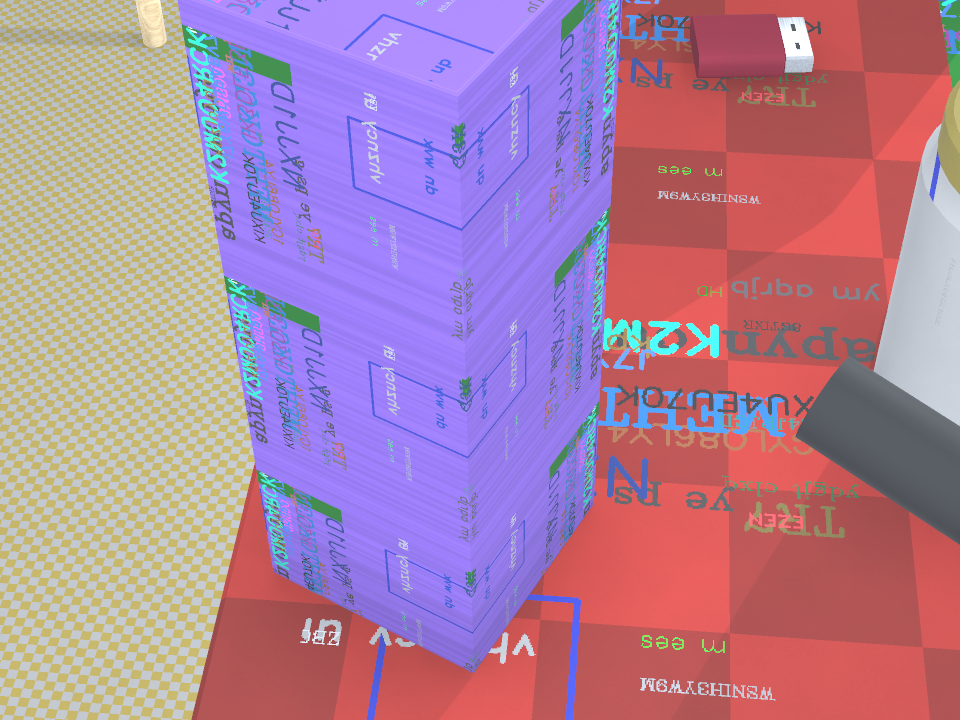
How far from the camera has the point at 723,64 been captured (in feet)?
2.204

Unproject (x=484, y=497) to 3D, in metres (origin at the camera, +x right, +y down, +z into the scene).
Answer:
(0.001, 0.036, 0.437)

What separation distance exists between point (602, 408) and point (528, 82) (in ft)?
0.686

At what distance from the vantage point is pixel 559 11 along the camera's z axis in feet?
1.194

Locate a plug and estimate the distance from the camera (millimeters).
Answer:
(749, 45), 675 millimeters

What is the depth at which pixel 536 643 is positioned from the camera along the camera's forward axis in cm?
49.2

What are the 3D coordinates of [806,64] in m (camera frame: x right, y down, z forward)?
(0.131, -0.118, 0.674)

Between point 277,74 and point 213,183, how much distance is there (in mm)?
47

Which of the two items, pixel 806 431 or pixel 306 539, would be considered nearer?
pixel 806 431

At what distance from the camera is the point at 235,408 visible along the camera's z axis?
160.1 cm

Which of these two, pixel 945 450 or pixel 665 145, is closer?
pixel 945 450

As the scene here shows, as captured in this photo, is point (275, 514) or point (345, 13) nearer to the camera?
point (345, 13)

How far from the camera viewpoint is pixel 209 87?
37.6cm

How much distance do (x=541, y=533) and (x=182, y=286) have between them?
1.275 m

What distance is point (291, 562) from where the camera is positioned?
50.0cm

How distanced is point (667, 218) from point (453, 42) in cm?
28.4

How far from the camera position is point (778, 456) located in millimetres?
541

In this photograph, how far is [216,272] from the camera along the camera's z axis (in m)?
1.733
